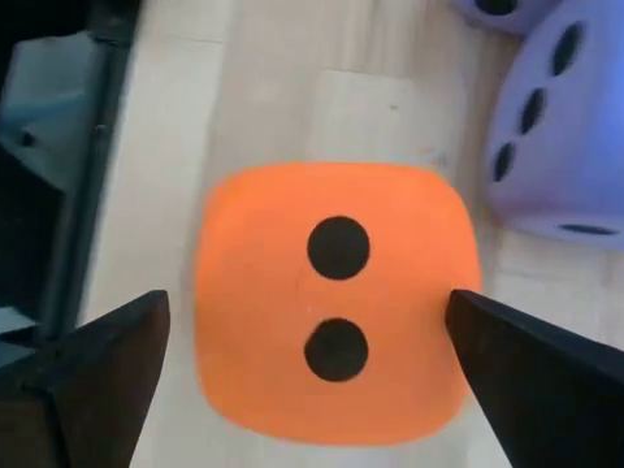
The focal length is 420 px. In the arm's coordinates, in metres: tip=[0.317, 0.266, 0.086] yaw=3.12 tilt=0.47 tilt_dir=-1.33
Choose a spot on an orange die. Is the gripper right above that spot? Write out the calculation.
Orange die: pixel (334, 349)
Going straight down, the gripper lands at: (309, 306)
Gap right in the image ≈ 0.006 m
Gap up in the image ≈ -0.011 m
Image right, in the arm's axes = (cos(yaw), sin(yaw)) = (cos(3.12), sin(3.12)) = (-1.000, 0.022)
Image up, in the arm's axes = (-sin(yaw), cos(yaw)) = (-0.022, -1.000)
Move = gap right × image right + gap up × image up = 0.006 × (-1.000, 0.022) + (-0.011) × (-0.022, -1.000) = (-0.006, 0.011) m
Goal = tip + move = (0.317, 0.266) + (-0.006, 0.011) = (0.311, 0.277) m
Distance to move = √((-0.006)² + 0.011²) = 0.013 m
Lined up (within 0.02 m)? 0.013 < 0.02, so yes
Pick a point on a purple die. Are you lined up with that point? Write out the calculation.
Purple die: pixel (580, 157)
Going straight down, the gripper lands at: (309, 306)
Gap right in the image ≈ 0.081 m
Gap up in the image ≈ 0.044 m
Image right, in the arm's axes = (cos(yaw), sin(yaw)) = (cos(3.12), sin(3.12)) = (-1.000, 0.022)
Image up, in the arm's axes = (-sin(yaw), cos(yaw)) = (-0.022, -1.000)
Move = gap right × image right + gap up × image up = 0.081 × (-1.000, 0.022) + 0.044 × (-0.022, -1.000) = (-0.082, -0.042) m
Goal = tip + move = (0.317, 0.266) + (-0.082, -0.042) = (0.235, 0.224) m
Distance to move = √((-0.082)² + (-0.042)²) = 0.092 m
Lined up (within 0.02 m)? 0.092 ≥ 0.02, so no
